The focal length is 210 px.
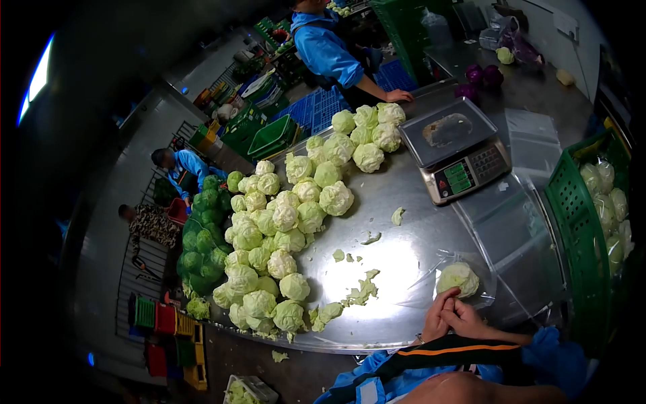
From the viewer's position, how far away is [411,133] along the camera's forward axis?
730 millimetres

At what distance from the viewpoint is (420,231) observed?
0.663 meters

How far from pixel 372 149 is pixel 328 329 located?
0.726m

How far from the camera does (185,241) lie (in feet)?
3.775

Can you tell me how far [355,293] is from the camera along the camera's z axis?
67.4 cm

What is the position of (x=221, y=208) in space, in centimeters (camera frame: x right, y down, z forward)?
(-83.9, 9.8, 143.9)

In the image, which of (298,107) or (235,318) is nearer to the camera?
(235,318)

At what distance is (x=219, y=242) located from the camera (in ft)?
3.818

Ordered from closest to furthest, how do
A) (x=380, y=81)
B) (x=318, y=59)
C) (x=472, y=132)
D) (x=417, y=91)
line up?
(x=472, y=132) < (x=318, y=59) < (x=417, y=91) < (x=380, y=81)

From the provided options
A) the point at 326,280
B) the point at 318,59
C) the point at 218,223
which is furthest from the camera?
the point at 218,223

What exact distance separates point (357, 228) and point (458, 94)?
73.9cm

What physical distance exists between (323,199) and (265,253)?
351 millimetres

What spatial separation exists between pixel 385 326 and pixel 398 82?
282.1 centimetres

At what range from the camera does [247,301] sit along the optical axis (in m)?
0.683

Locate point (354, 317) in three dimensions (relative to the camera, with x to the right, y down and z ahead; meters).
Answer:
(0.087, 0.427, 0.634)

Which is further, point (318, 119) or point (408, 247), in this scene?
point (318, 119)

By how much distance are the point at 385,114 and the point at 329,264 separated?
697 mm

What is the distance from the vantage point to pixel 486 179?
0.565m

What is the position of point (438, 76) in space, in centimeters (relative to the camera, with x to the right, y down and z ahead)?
(90.5, -100.3, 135.1)

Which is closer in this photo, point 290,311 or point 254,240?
point 290,311

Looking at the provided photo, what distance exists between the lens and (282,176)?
128.2 cm

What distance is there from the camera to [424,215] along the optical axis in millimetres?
682

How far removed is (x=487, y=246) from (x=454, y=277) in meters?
0.196
